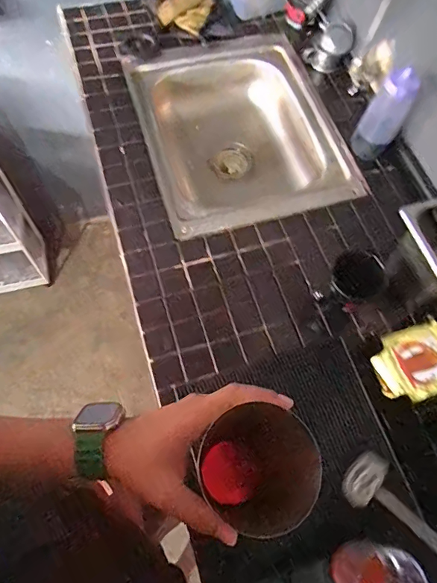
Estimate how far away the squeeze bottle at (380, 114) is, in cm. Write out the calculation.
Edges: (412, 67), (359, 159)
Physical size ~ 20.1 cm
Size in the image = sqrt((412 - 359)**2 + (159 - 67)**2) = 106 px
Focal length ~ 420 px
Distance from the camera = focal length * physical size / size in the image = 420 * 20.1 / 106 = 79.6 cm
